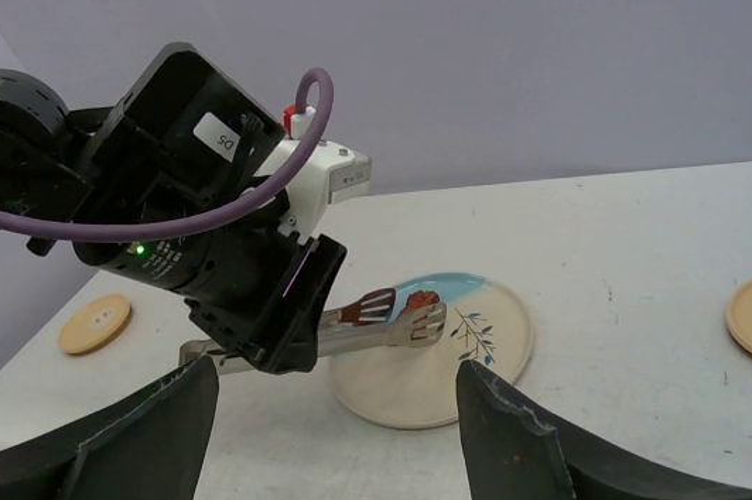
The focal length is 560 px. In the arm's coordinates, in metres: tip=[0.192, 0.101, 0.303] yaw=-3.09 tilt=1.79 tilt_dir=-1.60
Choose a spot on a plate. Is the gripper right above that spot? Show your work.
Plate: at (393, 387)
Going straight down, the gripper lands: below the image
Offset right in the image ≈ -0.052 m
Offset up in the image ≈ 0.267 m
Image right, in the arm's axes = (cos(yaw), sin(yaw)) = (cos(-3.09), sin(-3.09)) = (-0.999, -0.052)
Image up, in the arm's axes = (-sin(yaw), cos(yaw)) = (0.052, -0.999)
Move = offset right · image right + offset up · image up = -0.052 · (-0.999, -0.052) + 0.267 · (0.052, -0.999) = (0.066, -0.264) m
Goal = tip + move = (0.192, 0.101) + (0.066, -0.264) = (0.258, -0.163) m
Length of the move = √(0.066² + (-0.264)²) = 0.272 m
Lined up (within 0.02 m)? 0.272 ≥ 0.02, so no
